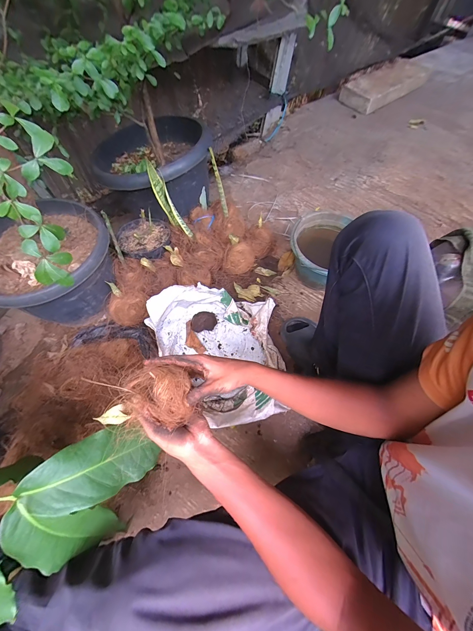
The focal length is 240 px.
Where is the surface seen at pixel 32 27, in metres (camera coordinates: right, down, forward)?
(-0.544, -0.769, 0.648)

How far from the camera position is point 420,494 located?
289mm

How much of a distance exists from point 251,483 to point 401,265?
36.3cm

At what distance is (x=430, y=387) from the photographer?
0.30 metres

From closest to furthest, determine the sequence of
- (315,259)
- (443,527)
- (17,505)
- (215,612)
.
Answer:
(443,527)
(215,612)
(17,505)
(315,259)

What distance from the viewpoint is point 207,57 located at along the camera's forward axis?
1.02m

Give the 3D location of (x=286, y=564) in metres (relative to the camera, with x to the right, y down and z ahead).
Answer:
(0.060, 0.294, 0.287)

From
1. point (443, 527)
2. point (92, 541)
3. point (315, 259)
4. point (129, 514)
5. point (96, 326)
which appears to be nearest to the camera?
point (443, 527)

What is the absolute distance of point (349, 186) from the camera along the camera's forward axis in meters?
1.04

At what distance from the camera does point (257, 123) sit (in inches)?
49.90

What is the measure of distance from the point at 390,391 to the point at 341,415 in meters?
0.08

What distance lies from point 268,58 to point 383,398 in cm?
149.6

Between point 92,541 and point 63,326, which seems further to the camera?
point 63,326

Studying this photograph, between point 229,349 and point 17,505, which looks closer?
point 17,505

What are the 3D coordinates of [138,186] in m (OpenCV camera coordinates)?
(-0.277, -0.366, 0.691)

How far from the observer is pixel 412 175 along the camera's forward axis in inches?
40.55

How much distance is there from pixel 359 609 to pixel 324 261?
2.590 ft

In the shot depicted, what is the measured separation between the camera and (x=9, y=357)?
28.53 inches

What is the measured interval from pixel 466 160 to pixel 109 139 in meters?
1.49

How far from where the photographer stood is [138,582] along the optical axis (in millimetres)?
281

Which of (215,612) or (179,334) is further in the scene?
(179,334)

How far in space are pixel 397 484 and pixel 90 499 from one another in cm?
41.2

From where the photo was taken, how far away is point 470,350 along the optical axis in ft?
0.83
